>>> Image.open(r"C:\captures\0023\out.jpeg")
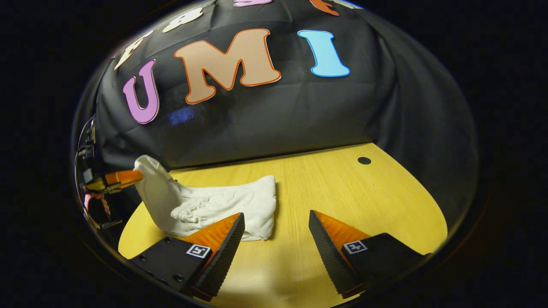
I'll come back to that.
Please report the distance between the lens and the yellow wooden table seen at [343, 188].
roughly 38 cm
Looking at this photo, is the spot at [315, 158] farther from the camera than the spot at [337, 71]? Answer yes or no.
yes
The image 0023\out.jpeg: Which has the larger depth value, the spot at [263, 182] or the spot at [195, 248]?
the spot at [263, 182]
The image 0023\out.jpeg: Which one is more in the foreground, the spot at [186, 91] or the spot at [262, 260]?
the spot at [262, 260]
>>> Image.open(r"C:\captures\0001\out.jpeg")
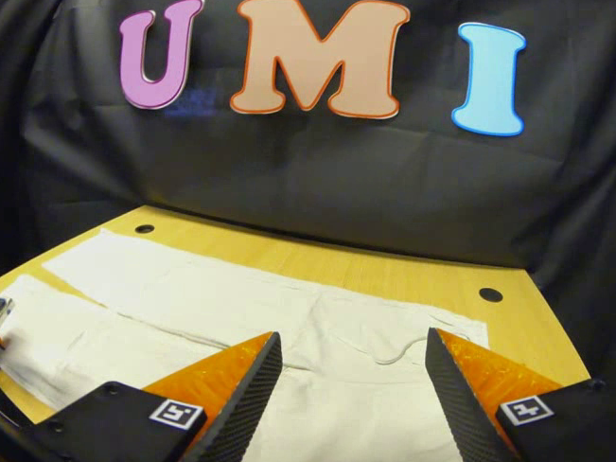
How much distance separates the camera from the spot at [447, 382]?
roughly 11 cm
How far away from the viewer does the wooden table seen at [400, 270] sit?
roughly 62 cm
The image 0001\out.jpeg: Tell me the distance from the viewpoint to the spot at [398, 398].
roughly 31 cm
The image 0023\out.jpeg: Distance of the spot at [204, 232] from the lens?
roughly 9 cm
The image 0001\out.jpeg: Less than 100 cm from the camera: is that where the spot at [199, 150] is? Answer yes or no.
yes
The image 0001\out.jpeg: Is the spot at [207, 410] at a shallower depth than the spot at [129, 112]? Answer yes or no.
yes
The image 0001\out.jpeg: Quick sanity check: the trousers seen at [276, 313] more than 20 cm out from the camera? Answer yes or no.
yes
